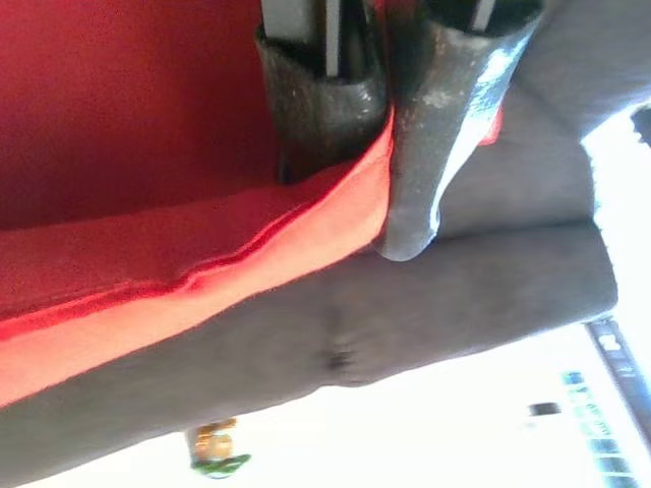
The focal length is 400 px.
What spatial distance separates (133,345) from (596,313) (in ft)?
3.35

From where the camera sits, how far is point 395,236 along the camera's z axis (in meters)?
0.08

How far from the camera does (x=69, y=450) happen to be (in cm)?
49.5

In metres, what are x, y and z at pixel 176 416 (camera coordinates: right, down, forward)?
(-0.209, 0.231, 0.546)

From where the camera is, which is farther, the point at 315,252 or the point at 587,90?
the point at 587,90

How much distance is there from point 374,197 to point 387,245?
0.071 ft

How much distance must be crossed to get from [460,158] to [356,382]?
65.5 cm

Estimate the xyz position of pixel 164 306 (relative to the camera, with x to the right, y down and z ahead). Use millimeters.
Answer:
(-25, 9, 60)

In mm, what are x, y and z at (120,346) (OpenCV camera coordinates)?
(-35, 17, 67)

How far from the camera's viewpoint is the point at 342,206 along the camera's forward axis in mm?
63

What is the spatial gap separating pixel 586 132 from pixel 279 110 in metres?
0.99

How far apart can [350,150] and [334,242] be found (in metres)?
0.02

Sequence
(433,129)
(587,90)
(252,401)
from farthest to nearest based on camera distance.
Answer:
(587,90) > (252,401) > (433,129)

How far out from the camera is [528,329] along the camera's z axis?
0.81 metres

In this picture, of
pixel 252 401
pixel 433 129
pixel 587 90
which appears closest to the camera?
pixel 433 129

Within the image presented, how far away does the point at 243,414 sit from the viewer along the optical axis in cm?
61.3

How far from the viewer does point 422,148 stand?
61 mm

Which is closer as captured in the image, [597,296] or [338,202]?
[338,202]

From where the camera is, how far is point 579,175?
86.2 centimetres

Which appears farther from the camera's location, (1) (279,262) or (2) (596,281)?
(2) (596,281)

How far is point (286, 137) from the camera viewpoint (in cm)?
6.3

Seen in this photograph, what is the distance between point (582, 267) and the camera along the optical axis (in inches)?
33.60

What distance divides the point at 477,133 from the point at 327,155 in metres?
0.02
